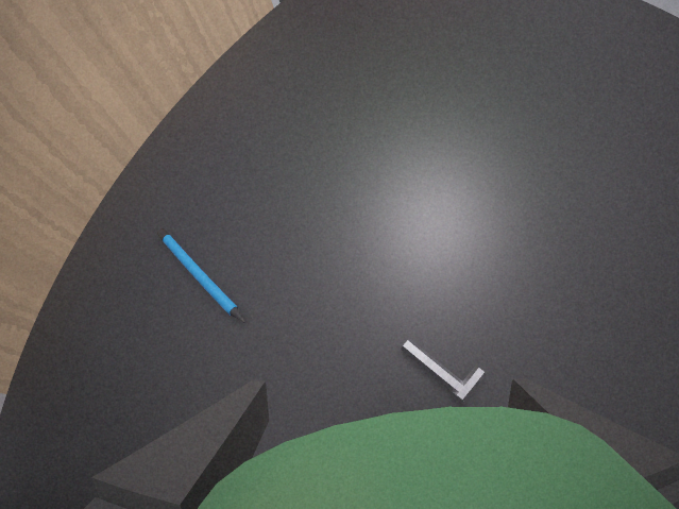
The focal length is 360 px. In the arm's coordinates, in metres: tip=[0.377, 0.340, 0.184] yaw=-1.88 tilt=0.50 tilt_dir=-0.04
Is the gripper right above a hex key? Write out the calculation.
Hex key: pixel (443, 372)
Spot straight below the gripper: (403, 404)
Gap right in the image ~ 0.026 m
Gap up in the image ~ 0.020 m
Image right, in the arm's axes = (cos(yaw), sin(yaw)) = (cos(-1.88), sin(-1.88)) = (-0.304, -0.953)
Image up, in the arm's axes = (-sin(yaw), cos(yaw)) = (0.953, -0.304)
Move = gap right * image right + gap up * image up = 0.026 * (-0.304, -0.953) + 0.020 * (0.953, -0.304) = (0.011, -0.031) m
New position = tip + move = (0.377, 0.340) + (0.011, -0.031) = (0.388, 0.309) m
Length of the move = sqrt(0.011**2 + (-0.031)**2) = 0.033 m
Lined up (within 0.02 m)? 0.033 >= 0.02, so no
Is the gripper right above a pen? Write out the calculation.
Pen: pixel (200, 275)
Spot straight below the gripper: (403, 404)
Gap right in the image ~ -0.154 m
Gap up in the image ~ 0.090 m
Image right, in the arm's axes = (cos(yaw), sin(yaw)) = (cos(-1.88), sin(-1.88)) = (-0.304, -0.953)
Image up, in the arm's axes = (-sin(yaw), cos(yaw)) = (0.953, -0.304)
Move = gap right * image right + gap up * image up = -0.154 * (-0.304, -0.953) + 0.090 * (0.953, -0.304) = (0.133, 0.119) m
New position = tip + move = (0.377, 0.340) + (0.133, 0.119) = (0.510, 0.459) m
Length of the move = sqrt(0.133**2 + 0.119**2) = 0.178 m
Lined up (within 0.02 m)? 0.178 >= 0.02, so no
